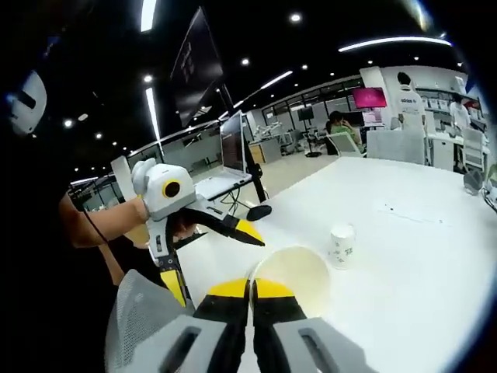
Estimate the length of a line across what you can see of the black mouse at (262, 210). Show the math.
True span ≈ 10.0 cm
Edges: (247, 216), (271, 208)
Apparent span = √((271 - 247)² + (216 - 208)²) = 25 px
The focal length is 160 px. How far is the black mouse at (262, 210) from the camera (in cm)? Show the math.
Distance = focal length · true span / apparent span = 160 · 10.0 / 25 = 64.0 cm
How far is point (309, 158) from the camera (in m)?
4.20
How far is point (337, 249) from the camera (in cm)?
28.9
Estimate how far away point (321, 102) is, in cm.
394.0
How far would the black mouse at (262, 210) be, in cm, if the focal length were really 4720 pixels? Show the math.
Distance = focal length · true span / apparent span = 4720 · 10.0 / 25 = 1888.0 cm
